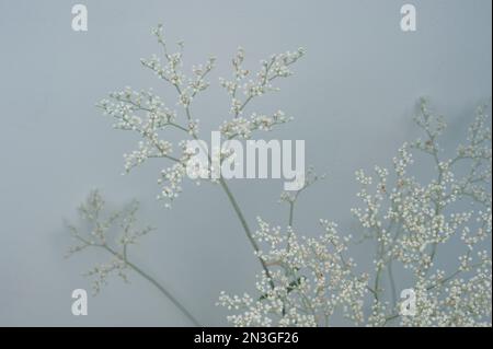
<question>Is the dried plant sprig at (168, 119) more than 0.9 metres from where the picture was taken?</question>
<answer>No</answer>
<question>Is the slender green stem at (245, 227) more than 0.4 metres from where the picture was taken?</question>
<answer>Yes</answer>
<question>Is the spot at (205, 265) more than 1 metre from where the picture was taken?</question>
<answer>No</answer>
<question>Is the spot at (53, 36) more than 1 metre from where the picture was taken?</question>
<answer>No</answer>
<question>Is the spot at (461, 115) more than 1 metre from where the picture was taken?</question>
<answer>No</answer>
